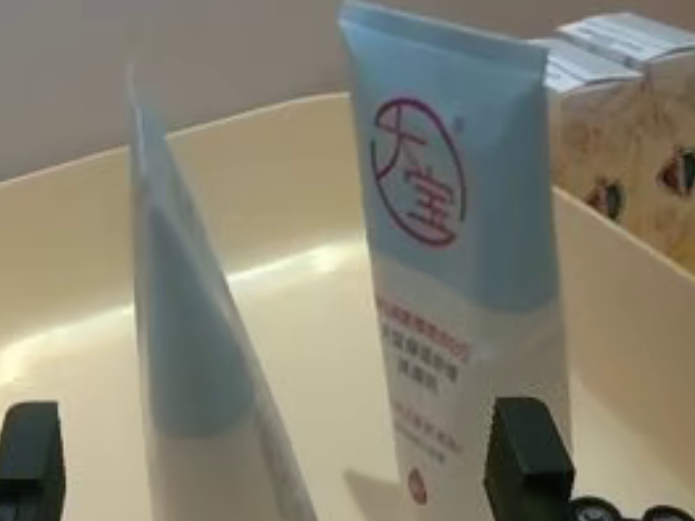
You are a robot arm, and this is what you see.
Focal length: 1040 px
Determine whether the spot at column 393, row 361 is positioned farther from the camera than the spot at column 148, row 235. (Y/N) Y
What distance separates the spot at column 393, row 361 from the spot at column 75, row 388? 20.4cm
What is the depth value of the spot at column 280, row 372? 43.7cm
